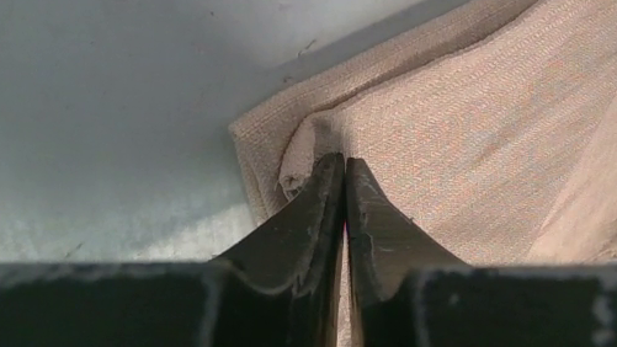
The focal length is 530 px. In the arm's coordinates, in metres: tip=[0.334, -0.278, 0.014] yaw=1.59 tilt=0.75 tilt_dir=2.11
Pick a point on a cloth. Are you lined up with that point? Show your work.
Cloth: at (491, 108)
Spot straight below the gripper: (329, 160)
Error right in the picture ≈ 0.066 m
Error up in the picture ≈ -0.005 m, ignoring height (the point only appears above the landing spot because of the viewpoint)
Picture right, in the arm's axes = (cos(yaw), sin(yaw)) = (cos(1.59), sin(1.59)) = (-0.019, 1.000)
Picture up, in the arm's axes = (-sin(yaw), cos(yaw)) = (-1.000, -0.019)
Move = error right × picture right + error up × picture up = 0.066 × (-0.019, 1.000) + (-0.005) × (-1.000, -0.019) = (0.004, 0.066) m
New position = tip + move = (0.334, -0.278) + (0.004, 0.066) = (0.338, -0.212) m
Length of the move = √(0.004² + 0.066²) = 0.066 m
Lined up (within 0.02 m)? 0.066 ≥ 0.02, so no
